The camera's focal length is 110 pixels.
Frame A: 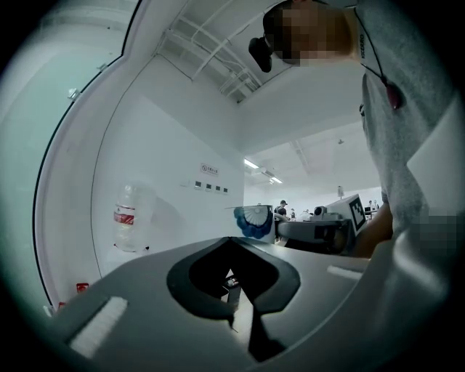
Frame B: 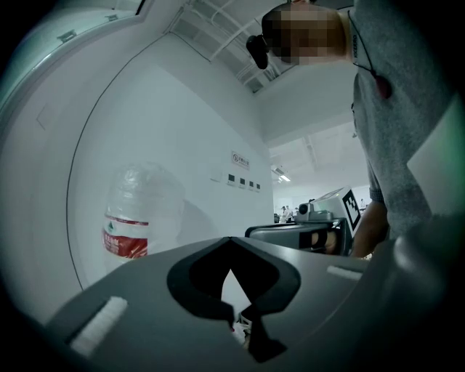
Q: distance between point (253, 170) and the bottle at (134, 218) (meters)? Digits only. 1.03
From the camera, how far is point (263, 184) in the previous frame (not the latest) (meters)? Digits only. 5.56
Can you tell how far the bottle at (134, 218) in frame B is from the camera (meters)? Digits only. 0.22
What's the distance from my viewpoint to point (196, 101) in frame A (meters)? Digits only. 1.15
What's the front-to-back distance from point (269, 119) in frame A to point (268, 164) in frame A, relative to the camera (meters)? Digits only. 2.86
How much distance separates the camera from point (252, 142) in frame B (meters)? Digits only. 1.18
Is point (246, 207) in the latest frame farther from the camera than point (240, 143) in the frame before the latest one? no
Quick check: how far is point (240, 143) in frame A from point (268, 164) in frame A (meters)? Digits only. 3.00
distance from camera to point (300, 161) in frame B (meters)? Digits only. 3.82
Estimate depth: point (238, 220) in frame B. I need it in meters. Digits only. 0.84
